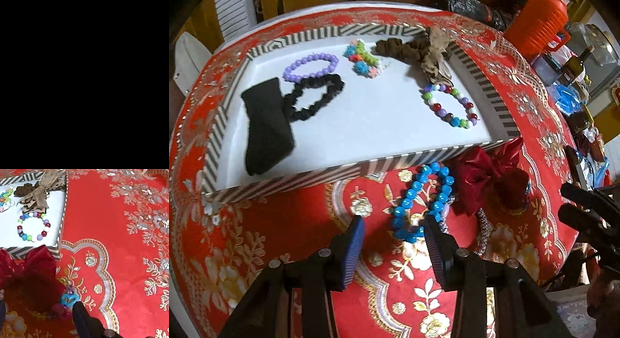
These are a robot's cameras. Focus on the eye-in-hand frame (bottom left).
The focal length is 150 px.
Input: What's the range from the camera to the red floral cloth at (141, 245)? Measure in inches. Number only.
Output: 9.0
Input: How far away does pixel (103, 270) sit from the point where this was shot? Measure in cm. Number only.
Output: 20.4
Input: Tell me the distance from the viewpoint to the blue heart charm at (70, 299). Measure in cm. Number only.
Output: 17.8
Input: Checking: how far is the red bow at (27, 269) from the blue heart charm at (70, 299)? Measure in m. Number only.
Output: 0.065
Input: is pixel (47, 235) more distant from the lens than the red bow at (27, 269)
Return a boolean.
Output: True
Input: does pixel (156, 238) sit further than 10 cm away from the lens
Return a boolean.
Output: True
